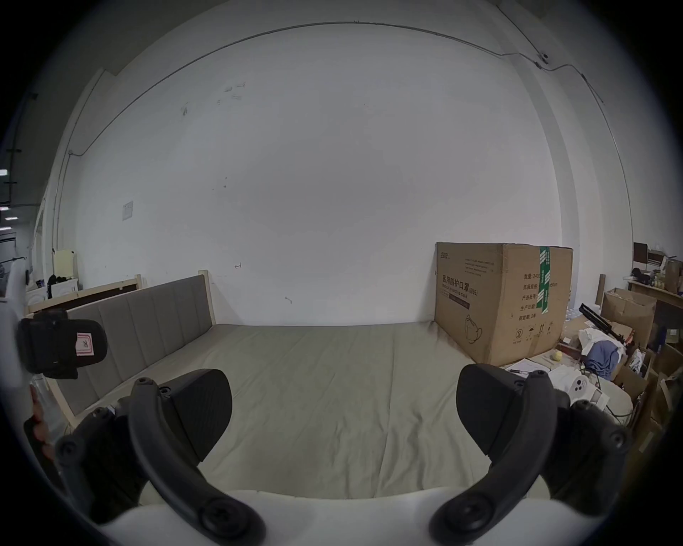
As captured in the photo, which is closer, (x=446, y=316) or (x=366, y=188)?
(x=446, y=316)

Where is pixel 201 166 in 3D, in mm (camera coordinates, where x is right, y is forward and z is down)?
(-1020, 1113, -785)

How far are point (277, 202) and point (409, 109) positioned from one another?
1.086 metres

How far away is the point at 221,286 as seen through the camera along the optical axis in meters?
1.216

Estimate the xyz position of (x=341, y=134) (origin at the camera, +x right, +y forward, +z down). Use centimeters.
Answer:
(0.0, 106.9, -86.7)

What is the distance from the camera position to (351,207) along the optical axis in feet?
3.705

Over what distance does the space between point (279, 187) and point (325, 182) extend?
0.283 m

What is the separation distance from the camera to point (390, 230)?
1.138m

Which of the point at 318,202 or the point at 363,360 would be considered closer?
the point at 363,360

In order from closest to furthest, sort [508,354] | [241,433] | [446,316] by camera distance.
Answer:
1. [241,433]
2. [508,354]
3. [446,316]

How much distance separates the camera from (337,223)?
3.755 ft

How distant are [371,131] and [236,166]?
90.1cm

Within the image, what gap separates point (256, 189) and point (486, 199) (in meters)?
1.496

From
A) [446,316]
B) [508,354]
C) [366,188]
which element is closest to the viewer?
[508,354]

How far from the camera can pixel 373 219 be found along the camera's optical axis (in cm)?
113.4

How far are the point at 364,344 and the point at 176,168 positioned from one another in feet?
6.096

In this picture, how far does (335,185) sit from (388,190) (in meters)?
0.308

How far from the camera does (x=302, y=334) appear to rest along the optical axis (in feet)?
3.570

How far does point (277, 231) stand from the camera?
1161 millimetres

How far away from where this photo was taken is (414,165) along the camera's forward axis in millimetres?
1072

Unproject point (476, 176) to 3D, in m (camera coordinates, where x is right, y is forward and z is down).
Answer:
(0.893, 1.045, -0.639)

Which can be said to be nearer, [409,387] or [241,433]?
[241,433]

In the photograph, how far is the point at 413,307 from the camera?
3.915 feet
